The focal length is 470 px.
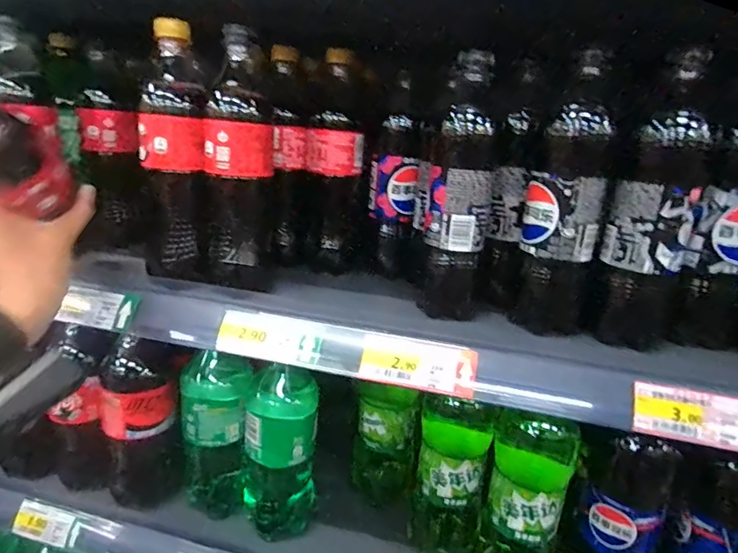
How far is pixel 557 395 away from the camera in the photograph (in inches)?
15.13

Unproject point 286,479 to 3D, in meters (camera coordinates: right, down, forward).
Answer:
(-0.100, 0.249, 0.579)

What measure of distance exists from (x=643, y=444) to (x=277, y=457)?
1.210 feet

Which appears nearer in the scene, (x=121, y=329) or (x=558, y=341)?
(x=558, y=341)

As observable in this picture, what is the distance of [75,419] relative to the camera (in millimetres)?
572

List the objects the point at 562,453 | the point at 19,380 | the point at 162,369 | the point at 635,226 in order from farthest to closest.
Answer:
1. the point at 162,369
2. the point at 562,453
3. the point at 635,226
4. the point at 19,380

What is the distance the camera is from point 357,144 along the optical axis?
0.52 m

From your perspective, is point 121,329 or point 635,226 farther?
point 121,329

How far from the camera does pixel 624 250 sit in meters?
0.40

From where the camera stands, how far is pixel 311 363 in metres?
0.41

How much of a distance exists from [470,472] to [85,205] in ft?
1.51

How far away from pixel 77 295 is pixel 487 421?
0.43 metres

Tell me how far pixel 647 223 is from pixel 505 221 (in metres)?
0.12

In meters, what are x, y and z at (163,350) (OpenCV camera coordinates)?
(-0.240, 0.087, 0.554)

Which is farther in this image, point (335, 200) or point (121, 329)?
point (335, 200)

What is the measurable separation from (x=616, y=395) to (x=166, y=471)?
519mm

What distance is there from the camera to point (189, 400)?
0.54 meters

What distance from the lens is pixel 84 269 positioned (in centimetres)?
51.9

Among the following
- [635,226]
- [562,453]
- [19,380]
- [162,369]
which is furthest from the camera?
[162,369]

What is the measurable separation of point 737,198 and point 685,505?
30.4 cm

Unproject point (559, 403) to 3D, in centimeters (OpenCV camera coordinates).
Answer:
(15.3, 10.1, 37.9)

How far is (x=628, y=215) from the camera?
38.8cm

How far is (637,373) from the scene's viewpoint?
1.243 feet
